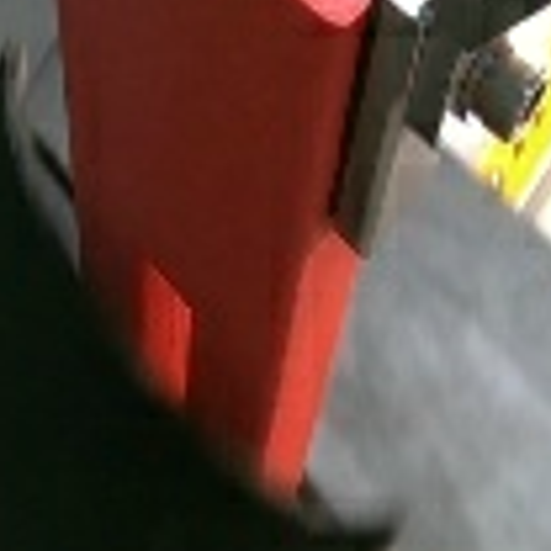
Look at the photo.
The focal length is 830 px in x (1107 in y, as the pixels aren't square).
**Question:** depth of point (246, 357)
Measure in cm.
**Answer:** 15.6

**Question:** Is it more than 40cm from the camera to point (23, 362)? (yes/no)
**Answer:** no

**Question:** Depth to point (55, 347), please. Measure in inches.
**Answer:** 6.8

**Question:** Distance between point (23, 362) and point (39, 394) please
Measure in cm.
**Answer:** 0.7

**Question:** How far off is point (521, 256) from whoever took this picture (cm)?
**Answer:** 47.8

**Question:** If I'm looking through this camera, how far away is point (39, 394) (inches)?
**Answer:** 6.8

